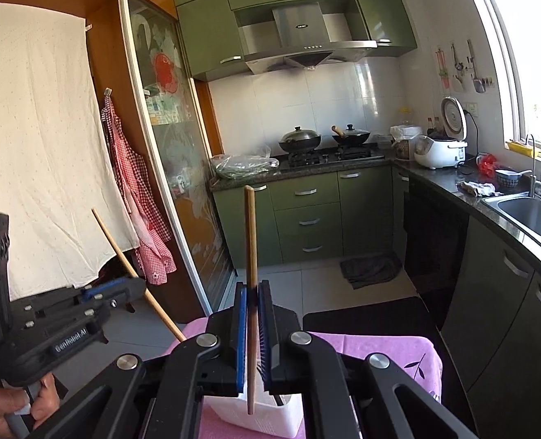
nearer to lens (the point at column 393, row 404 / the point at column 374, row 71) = the point at column 393, row 404
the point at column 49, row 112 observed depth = 2.4 feet
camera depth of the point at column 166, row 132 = 4.2 feet
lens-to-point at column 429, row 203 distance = 3.6 feet
